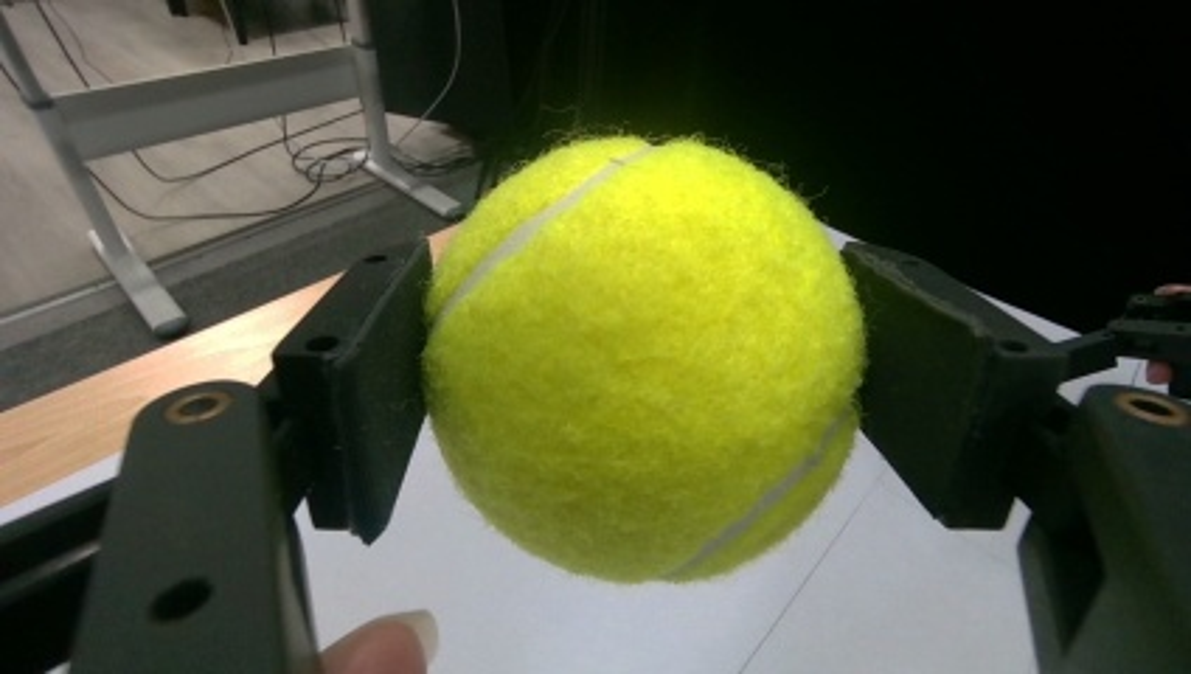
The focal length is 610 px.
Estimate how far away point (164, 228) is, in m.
1.659
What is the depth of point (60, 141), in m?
1.302
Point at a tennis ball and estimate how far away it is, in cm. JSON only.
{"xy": [644, 352], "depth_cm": 8.0}
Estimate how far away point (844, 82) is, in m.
1.084
